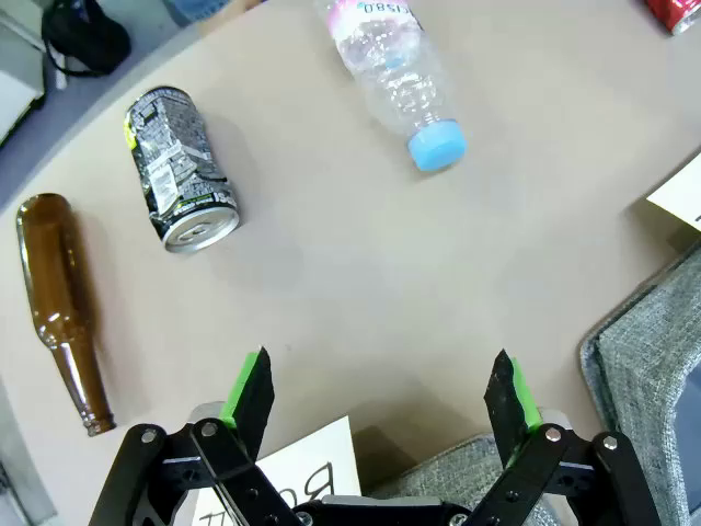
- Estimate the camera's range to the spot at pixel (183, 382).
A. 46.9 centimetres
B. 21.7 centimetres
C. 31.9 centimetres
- B.
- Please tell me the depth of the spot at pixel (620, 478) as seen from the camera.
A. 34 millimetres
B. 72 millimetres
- B.
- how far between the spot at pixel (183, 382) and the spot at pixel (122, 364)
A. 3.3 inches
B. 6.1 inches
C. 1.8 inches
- C.
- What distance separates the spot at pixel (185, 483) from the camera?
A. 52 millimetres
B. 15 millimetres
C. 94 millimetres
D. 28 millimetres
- C.
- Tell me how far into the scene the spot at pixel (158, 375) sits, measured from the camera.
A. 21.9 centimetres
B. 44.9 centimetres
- A.
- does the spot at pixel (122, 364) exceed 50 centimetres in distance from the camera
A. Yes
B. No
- B.
